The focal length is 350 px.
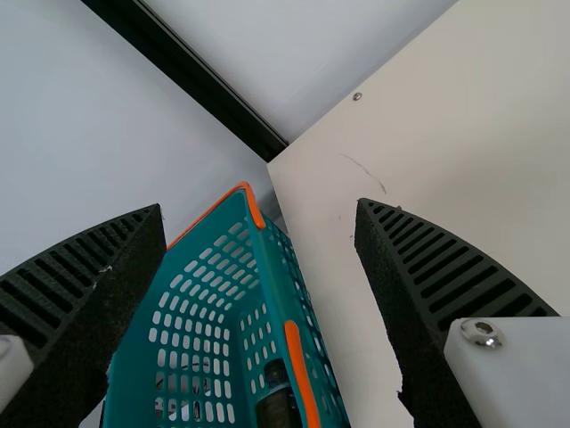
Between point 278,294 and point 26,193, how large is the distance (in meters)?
0.47

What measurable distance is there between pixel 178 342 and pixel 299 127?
37.6 cm

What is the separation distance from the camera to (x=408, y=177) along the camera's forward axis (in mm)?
356

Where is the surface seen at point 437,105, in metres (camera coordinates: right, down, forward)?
(0.165, -0.111, 0.375)

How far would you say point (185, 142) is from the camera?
21.43 inches

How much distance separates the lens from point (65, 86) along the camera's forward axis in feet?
1.48

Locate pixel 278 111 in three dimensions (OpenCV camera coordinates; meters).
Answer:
(-0.011, -0.150, 0.541)

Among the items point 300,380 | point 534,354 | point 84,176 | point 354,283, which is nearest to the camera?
point 534,354

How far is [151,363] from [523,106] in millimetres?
513

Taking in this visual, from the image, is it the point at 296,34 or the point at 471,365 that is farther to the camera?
the point at 296,34

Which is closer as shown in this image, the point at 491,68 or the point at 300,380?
the point at 300,380

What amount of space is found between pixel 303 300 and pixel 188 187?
0.34 metres

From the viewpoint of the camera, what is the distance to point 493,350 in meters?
0.06

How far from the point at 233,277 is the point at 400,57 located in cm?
40.9

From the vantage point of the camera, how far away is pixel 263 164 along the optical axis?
0.60m

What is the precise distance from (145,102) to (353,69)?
12.09 inches

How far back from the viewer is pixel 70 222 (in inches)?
23.34

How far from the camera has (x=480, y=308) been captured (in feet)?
0.26

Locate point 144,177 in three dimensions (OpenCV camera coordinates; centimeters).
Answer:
(-23.1, -5.0, 57.0)

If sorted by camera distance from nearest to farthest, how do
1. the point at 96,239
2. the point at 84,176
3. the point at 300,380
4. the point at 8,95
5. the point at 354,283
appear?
1. the point at 96,239
2. the point at 300,380
3. the point at 354,283
4. the point at 8,95
5. the point at 84,176

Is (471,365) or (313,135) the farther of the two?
(313,135)

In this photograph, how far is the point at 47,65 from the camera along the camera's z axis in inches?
16.99

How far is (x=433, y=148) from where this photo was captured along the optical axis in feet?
1.16
